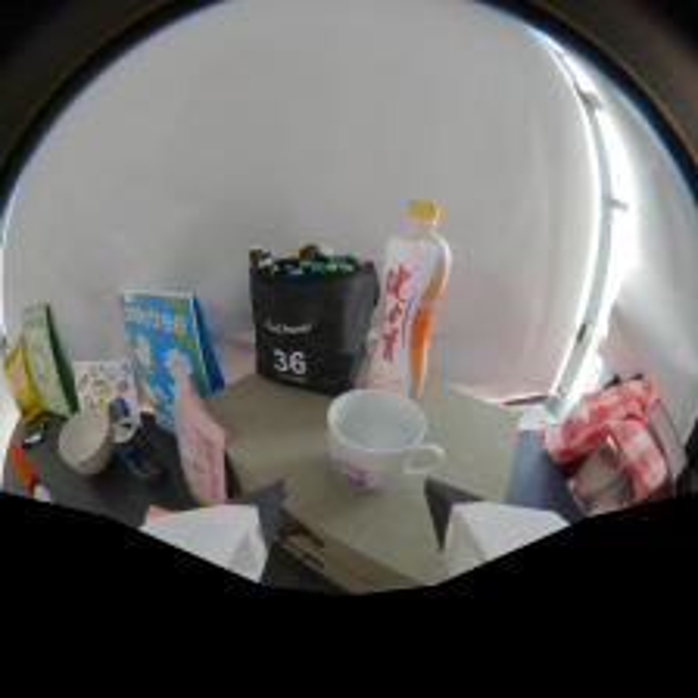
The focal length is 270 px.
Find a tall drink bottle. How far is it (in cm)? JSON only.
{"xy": [419, 263], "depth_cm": 23.6}
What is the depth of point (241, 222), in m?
0.34
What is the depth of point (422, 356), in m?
0.29
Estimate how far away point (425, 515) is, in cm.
19.5
